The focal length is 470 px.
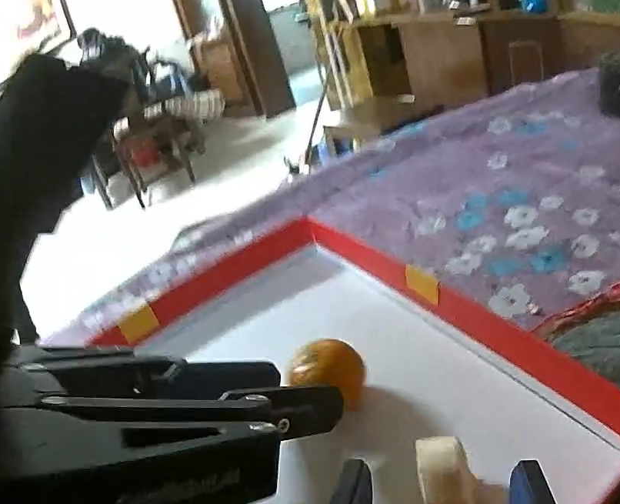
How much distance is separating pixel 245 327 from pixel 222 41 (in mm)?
4056

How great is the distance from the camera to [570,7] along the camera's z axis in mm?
1180

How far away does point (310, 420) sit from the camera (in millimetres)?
160

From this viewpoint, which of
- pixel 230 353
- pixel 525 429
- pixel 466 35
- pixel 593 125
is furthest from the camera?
pixel 466 35

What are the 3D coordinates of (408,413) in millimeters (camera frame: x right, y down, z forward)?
(40, 67, 185)

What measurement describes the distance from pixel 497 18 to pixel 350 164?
1.20 m

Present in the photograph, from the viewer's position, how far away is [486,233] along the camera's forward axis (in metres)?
0.29

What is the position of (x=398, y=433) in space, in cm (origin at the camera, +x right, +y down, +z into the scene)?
(3.4, 7.3, 17.8)

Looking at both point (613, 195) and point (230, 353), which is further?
point (613, 195)

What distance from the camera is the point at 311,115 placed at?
345.9 centimetres

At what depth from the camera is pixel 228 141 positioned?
361.8 centimetres

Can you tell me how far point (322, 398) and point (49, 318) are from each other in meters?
2.59

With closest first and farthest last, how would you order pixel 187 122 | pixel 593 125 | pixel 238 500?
pixel 238 500
pixel 593 125
pixel 187 122

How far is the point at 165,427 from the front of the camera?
0.10 meters

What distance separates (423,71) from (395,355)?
164.5 centimetres

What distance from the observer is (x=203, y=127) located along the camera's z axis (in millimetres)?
4125

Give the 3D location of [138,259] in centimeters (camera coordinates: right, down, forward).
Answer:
(-90.4, 0.3, 238.0)

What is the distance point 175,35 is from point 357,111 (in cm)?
357.8

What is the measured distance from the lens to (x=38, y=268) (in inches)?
120.81

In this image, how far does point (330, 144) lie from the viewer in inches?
66.45

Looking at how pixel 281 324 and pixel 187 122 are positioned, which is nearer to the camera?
pixel 281 324

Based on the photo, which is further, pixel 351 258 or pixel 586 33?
pixel 586 33

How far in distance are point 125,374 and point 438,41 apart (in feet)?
5.29
